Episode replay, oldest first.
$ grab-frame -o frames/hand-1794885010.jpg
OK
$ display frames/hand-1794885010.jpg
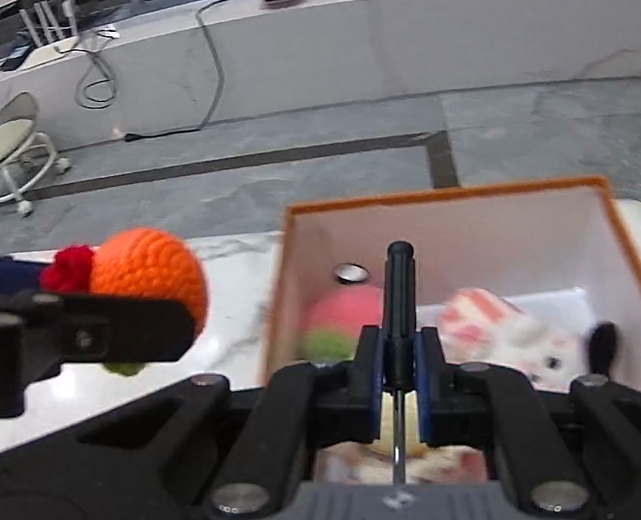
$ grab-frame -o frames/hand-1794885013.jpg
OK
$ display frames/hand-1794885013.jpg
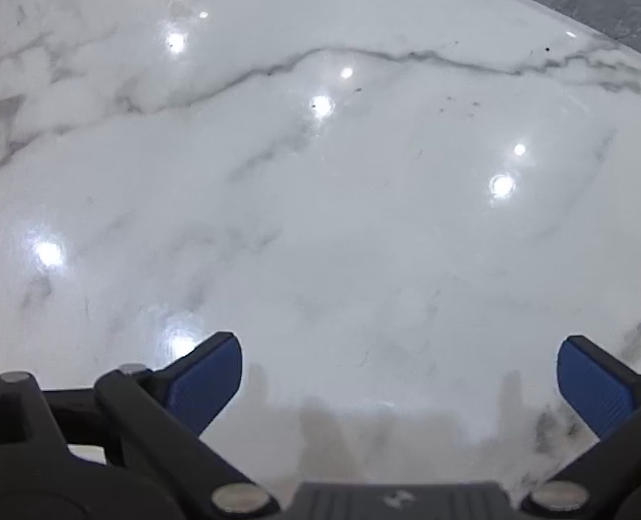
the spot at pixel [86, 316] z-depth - 23cm
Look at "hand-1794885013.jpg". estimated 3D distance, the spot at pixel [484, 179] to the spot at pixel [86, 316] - 19cm
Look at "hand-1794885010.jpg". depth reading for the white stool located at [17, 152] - 138cm
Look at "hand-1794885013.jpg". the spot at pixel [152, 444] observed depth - 8cm
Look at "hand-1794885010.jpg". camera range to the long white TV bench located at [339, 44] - 136cm
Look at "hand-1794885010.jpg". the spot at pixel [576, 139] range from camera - 117cm
